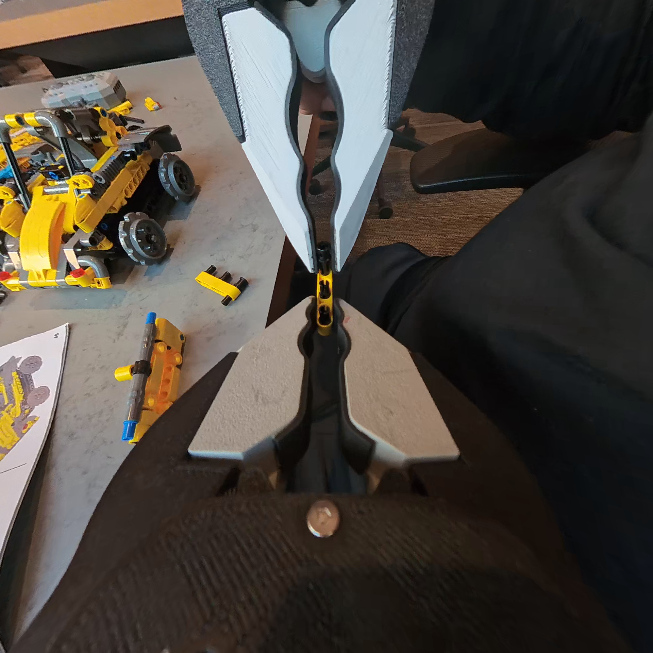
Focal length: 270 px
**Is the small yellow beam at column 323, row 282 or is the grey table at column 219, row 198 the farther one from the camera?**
The grey table, it's more distant.

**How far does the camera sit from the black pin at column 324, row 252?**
Roughly 0.14 meters.

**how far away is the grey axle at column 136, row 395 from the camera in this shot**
Approximately 0.14 meters.

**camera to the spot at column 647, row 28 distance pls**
Maybe 0.18 meters.

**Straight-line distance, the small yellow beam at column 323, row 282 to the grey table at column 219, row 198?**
Just about 0.20 meters.

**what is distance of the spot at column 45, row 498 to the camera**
The camera is 0.15 meters from the spot at column 45, row 498.

